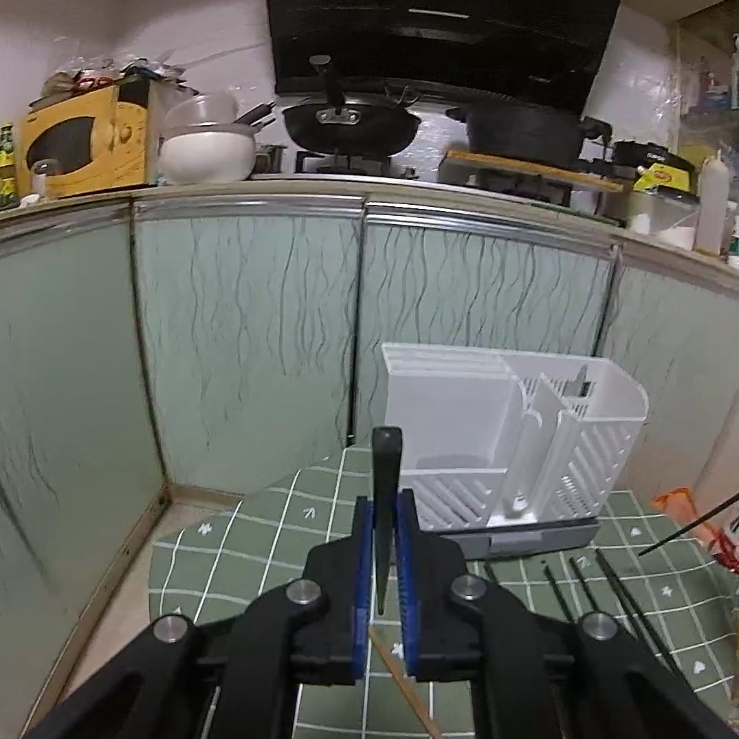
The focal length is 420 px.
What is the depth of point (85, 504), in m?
0.633
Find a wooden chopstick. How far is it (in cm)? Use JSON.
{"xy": [415, 703], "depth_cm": 25.8}
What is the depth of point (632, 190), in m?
0.738
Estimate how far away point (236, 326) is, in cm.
75.7
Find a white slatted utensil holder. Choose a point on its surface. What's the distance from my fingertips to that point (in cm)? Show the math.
Where the fingertips would meet: at (378, 517), depth ≈ 13.1 cm
White slatted utensil holder: at (507, 436), depth ≈ 33.4 cm
Ahead = object depth - fingertip depth = 33.4 - 13.1 = 20.3 cm
Right of the fingertips ≈ 10.4 cm
Down from the fingertips ≈ -1.1 cm
Straight-line distance = √(ahead² + right² + down²) = √(20.3² + 10.4² + (-1.1)²) = 22.8 cm
